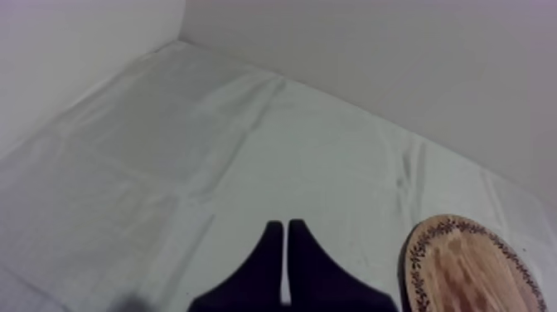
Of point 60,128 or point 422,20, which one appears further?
point 422,20

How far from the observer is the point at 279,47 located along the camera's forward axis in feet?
1.991

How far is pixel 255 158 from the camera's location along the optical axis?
0.425 metres

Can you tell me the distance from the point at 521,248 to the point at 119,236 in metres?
0.597

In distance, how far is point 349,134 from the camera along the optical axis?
52.9 centimetres

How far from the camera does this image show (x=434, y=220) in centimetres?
40.5

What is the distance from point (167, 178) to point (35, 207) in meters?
0.167

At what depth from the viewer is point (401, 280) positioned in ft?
1.057

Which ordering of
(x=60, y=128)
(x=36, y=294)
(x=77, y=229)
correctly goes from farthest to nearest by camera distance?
1. (x=60, y=128)
2. (x=77, y=229)
3. (x=36, y=294)

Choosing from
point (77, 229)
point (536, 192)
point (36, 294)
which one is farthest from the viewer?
point (536, 192)

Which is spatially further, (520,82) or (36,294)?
(520,82)

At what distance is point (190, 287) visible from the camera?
268 millimetres

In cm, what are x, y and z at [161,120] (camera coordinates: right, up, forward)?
(-16.9, 5.5, 44.0)

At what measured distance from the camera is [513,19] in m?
0.419

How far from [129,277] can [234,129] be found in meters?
0.262

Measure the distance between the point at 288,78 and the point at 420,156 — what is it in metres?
0.295

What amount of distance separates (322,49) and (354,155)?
227 millimetres

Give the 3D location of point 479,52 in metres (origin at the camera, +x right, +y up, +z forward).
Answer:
(0.369, 0.194, 0.481)

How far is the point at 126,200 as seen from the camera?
324 millimetres

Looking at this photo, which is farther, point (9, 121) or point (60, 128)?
point (60, 128)

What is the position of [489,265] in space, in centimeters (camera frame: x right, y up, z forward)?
(29.4, -15.0, 35.8)

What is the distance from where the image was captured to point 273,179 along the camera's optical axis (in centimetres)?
40.2

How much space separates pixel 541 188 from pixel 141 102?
86.0cm
